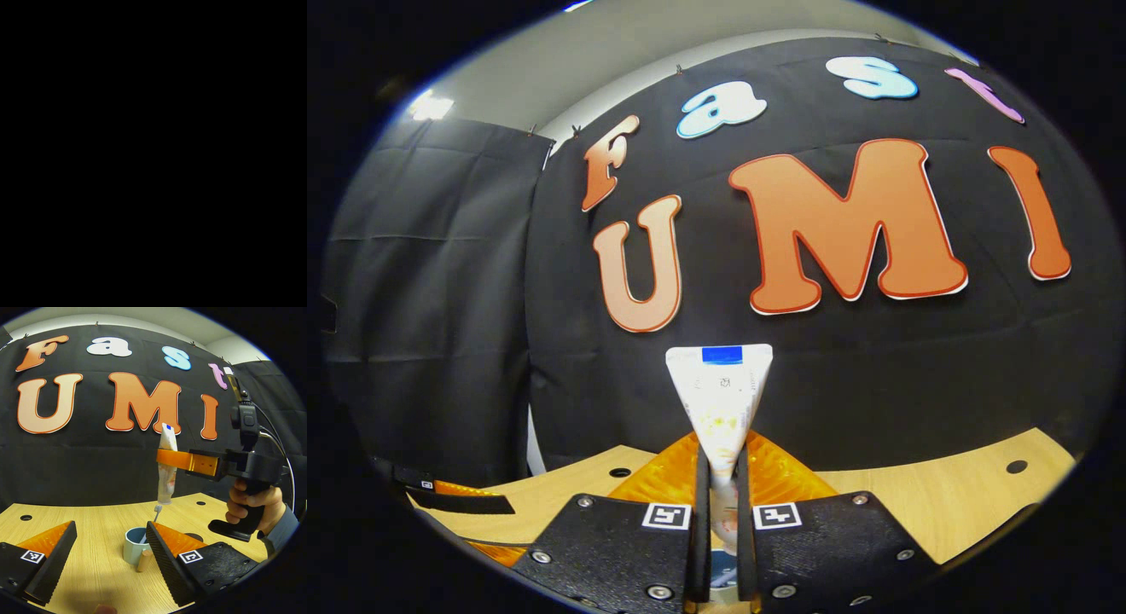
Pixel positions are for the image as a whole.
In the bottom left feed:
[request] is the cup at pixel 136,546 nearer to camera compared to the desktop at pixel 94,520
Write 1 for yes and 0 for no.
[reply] 1
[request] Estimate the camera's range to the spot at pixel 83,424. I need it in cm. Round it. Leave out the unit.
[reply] 48
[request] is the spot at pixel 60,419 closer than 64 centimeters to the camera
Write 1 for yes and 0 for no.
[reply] 1
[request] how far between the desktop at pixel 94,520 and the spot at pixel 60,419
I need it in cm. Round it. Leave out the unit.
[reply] 49
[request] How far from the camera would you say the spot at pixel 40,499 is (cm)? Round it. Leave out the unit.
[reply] 44
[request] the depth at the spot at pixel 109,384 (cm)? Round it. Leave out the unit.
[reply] 49
